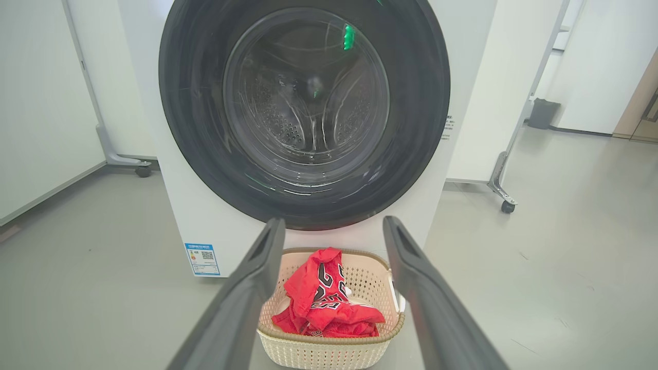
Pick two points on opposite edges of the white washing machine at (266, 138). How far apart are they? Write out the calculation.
True size ≈ 54.6 cm
Edges: (153, 138), (456, 138)
Size in the image = 456 − 153 = 303 px
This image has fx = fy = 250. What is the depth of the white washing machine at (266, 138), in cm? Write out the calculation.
Depth = focal length × true size / size in the image = 250 × 54.6 / 303 = 45.0 cm
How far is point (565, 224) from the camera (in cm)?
91.2
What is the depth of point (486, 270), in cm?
67.1
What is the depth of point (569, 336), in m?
0.502
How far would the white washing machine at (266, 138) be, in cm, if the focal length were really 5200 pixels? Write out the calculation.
Depth = focal length × true size / size in the image = 5200 × 54.6 / 303 = 937.0 cm
